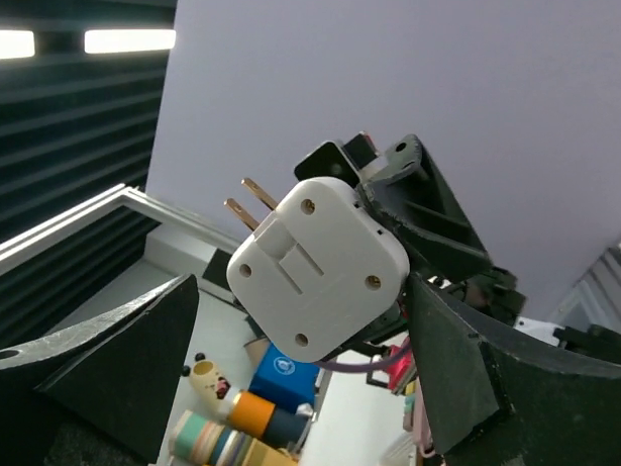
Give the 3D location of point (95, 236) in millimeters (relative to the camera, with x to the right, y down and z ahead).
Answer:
(-1611, 23, 2970)

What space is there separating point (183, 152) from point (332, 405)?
7.062 feet

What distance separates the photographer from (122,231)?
3277mm

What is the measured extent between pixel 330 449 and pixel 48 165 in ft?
7.857

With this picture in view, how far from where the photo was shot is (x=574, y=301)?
27.62 inches

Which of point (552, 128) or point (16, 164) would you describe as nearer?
point (552, 128)

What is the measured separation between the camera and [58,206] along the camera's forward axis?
270.7 centimetres

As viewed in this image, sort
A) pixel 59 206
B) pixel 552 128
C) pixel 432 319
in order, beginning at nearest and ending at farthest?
pixel 432 319 → pixel 552 128 → pixel 59 206

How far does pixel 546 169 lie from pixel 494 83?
167 mm

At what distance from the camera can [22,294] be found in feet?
8.234

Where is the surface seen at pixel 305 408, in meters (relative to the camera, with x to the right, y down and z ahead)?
(-0.034, 1.169, 2.633)

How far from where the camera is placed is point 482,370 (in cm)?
7.9

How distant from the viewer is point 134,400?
3.88 inches

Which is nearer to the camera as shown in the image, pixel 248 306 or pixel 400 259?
pixel 400 259

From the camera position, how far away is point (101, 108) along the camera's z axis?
2609mm

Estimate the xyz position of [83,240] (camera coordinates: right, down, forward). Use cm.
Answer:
(-164.5, 5.1, 286.9)

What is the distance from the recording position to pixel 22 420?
0.062 meters

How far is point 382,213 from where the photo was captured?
145mm

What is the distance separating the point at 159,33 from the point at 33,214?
141.1cm

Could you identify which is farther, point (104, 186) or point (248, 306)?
point (104, 186)

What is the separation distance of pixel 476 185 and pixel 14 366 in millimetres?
715

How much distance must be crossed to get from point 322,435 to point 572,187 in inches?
86.78

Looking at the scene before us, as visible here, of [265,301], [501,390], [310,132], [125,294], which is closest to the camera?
[501,390]
